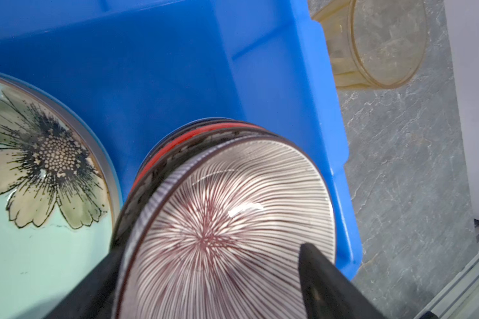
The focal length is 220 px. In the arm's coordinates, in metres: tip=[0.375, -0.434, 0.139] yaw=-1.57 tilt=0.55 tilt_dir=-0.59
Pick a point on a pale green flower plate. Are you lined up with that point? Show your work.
Pale green flower plate: at (8, 192)
Spot straight below the gripper: (167, 190)
Gap right in the image ~ -0.108 m
Gap up in the image ~ 0.015 m
Image right, in the arm's axes = (cos(yaw), sin(yaw)) = (cos(-1.57), sin(-1.57)) = (0.001, -1.000)
Image up, in the arm's axes = (-sin(yaw), cos(yaw)) = (1.000, 0.001)
Move = gap right * image right + gap up * image up = -0.108 * (0.001, -1.000) + 0.015 * (1.000, 0.001) = (0.015, 0.108) m
Goal = tip + move = (0.375, -0.434) + (0.015, 0.108) = (0.390, -0.326) m
Distance to move = sqrt(0.015**2 + 0.108**2) = 0.109 m
Lined up (within 0.02 m)? 0.109 >= 0.02, so no
